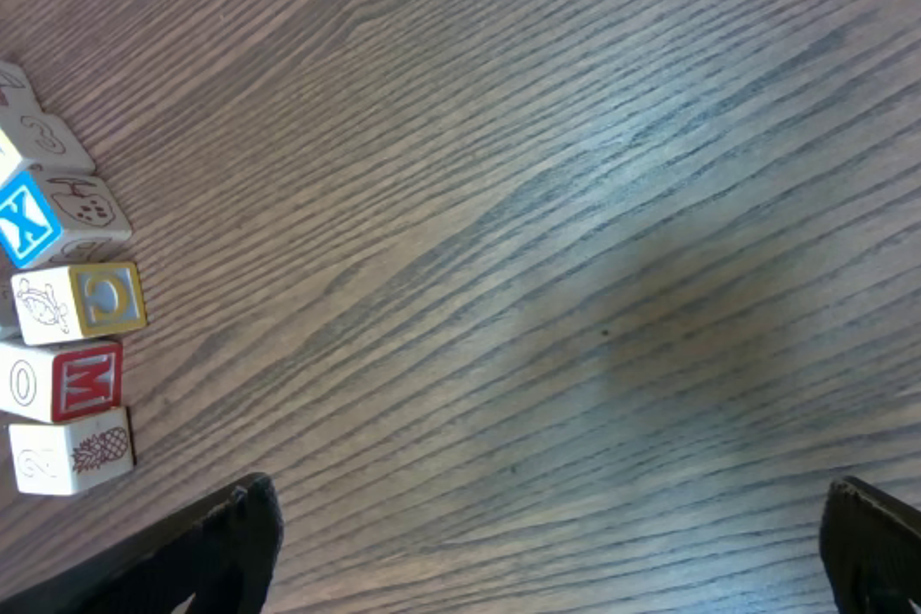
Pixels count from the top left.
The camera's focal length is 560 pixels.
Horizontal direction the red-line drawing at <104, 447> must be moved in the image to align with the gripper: right.
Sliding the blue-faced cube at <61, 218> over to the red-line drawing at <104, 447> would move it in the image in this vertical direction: down.
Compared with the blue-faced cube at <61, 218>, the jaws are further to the right in the image.
